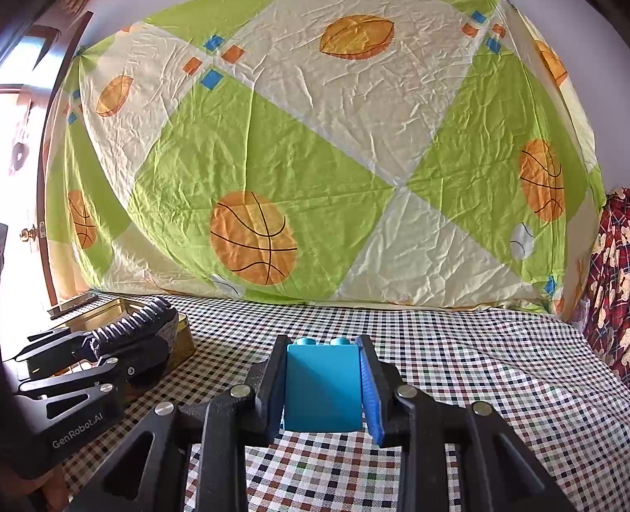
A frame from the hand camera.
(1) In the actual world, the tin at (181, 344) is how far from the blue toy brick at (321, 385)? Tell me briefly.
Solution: It's about 26.0cm.
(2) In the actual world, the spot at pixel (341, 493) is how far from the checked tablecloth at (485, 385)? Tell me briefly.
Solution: It's about 19.8cm.
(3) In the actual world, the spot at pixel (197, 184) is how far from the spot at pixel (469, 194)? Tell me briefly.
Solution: It's about 45.9cm.
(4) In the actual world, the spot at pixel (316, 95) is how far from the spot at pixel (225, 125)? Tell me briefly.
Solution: It's about 16.0cm.
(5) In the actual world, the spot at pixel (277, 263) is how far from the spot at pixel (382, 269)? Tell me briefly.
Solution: It's about 16.9cm.
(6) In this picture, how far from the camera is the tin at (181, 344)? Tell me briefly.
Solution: 27.8cm or so.
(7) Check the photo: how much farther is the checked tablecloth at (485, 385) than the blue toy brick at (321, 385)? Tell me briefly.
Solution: Looks like 11.9cm.
